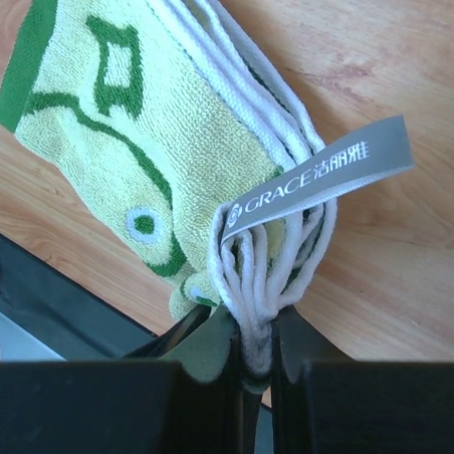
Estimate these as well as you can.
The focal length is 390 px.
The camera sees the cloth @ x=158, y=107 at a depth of 142 mm.
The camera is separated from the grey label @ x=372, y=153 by 89 mm.
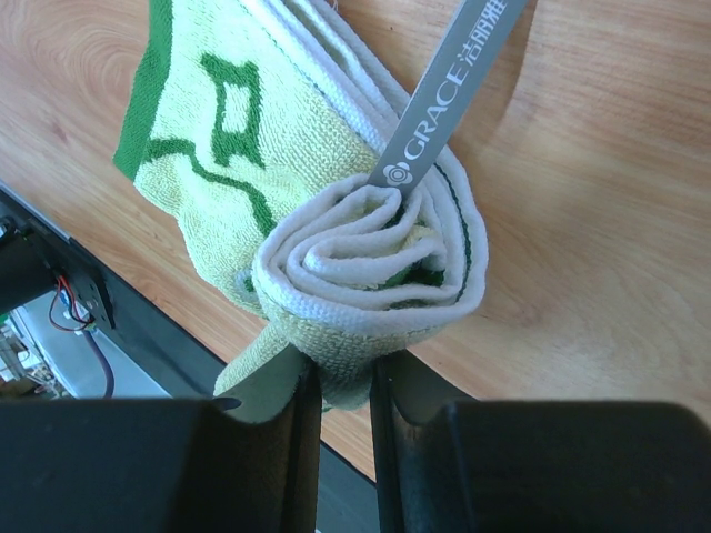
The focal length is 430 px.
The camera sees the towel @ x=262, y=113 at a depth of 134 mm.
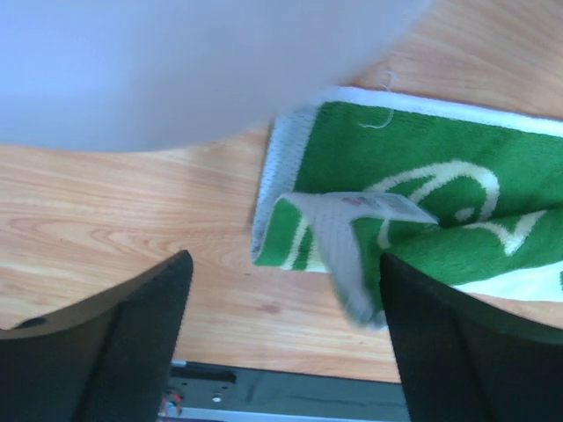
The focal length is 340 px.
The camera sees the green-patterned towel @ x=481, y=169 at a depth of 165 mm.
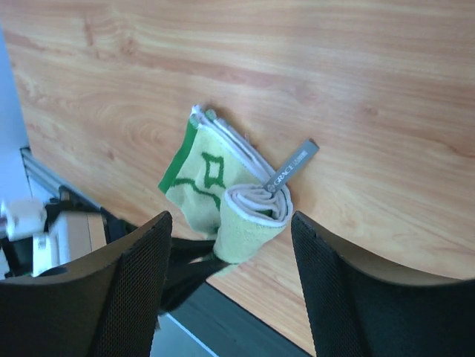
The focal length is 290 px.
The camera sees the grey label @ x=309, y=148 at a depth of 231 mm.
